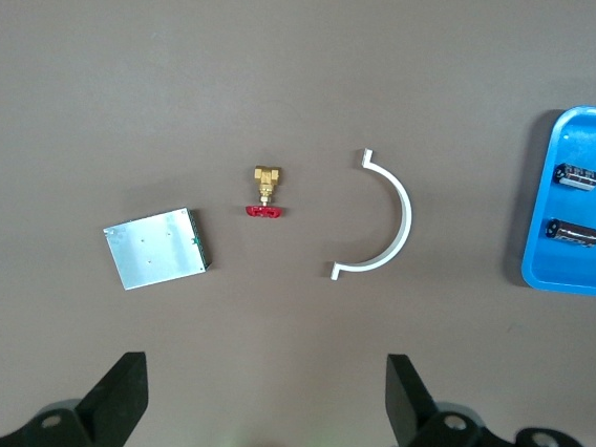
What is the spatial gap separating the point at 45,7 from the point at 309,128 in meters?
0.409

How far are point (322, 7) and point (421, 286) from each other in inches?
17.09

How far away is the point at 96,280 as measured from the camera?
64.5cm

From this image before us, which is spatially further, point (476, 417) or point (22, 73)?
point (476, 417)

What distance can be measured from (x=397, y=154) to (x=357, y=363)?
341 millimetres

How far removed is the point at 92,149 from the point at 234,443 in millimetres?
541

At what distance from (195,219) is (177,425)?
0.367 m

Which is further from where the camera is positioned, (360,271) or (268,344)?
(268,344)

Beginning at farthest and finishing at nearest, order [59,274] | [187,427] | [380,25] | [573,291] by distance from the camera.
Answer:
[187,427] > [59,274] > [573,291] > [380,25]

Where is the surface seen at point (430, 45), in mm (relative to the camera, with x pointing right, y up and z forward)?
(184, 247, 565)

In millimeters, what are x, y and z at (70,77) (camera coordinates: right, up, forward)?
(-331, 213, 582)

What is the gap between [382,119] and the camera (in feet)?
1.923

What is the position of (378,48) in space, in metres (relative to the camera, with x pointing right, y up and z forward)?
(0.112, 0.244, 0.567)

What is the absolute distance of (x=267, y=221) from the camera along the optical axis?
2.038 feet

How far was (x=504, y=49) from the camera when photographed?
564 millimetres

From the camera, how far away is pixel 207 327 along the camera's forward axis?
2.161 ft

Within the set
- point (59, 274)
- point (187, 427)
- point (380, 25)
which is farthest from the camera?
point (187, 427)

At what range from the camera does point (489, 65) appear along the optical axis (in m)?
0.569

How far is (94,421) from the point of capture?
11.4 centimetres

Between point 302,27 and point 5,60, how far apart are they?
0.432 m

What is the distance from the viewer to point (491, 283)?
2.080 ft

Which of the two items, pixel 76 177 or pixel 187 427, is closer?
pixel 76 177

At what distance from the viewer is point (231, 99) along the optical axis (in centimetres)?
58.5
